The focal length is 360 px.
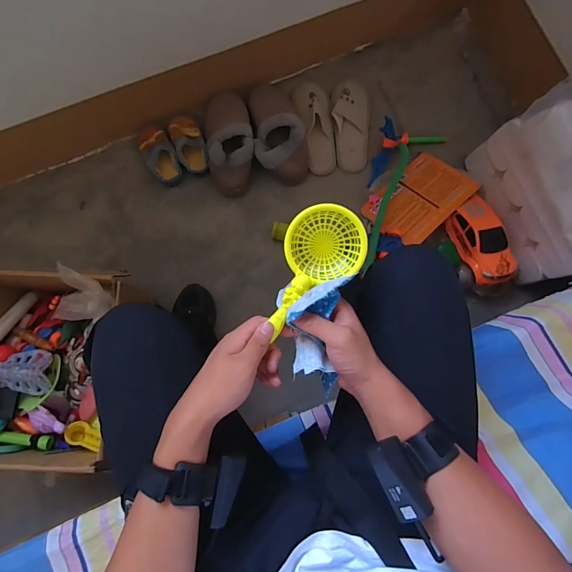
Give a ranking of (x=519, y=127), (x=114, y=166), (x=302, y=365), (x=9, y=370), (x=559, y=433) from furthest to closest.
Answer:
(x=114, y=166), (x=519, y=127), (x=9, y=370), (x=559, y=433), (x=302, y=365)

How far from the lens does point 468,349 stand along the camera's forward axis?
44.2 cm

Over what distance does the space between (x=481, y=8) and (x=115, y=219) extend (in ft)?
3.766

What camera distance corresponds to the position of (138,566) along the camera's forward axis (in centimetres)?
29.0

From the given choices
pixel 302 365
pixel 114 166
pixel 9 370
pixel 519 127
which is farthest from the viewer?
pixel 114 166

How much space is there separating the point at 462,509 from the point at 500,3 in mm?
1227

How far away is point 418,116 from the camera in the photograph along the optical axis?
104.3cm

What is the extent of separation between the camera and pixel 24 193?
0.922m

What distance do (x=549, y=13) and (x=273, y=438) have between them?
1.176m

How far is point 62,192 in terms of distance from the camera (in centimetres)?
93.0

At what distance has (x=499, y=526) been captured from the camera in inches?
12.01

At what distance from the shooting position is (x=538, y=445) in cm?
54.3

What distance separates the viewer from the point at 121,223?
0.915 m

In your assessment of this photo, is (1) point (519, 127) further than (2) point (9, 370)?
Yes

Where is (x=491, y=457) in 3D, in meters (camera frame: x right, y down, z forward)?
(0.313, 0.263, 0.548)

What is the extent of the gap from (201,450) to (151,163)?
0.784 metres

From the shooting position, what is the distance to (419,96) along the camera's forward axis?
1.036 metres

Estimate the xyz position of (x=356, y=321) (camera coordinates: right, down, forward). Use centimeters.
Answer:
(7.7, 4.0, 39.5)

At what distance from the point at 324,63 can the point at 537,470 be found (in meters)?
1.063

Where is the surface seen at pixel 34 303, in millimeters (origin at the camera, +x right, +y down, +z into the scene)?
(-549, 38, 751)

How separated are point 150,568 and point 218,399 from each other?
14.6cm

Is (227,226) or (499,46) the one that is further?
(499,46)

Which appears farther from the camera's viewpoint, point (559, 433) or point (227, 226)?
point (227, 226)
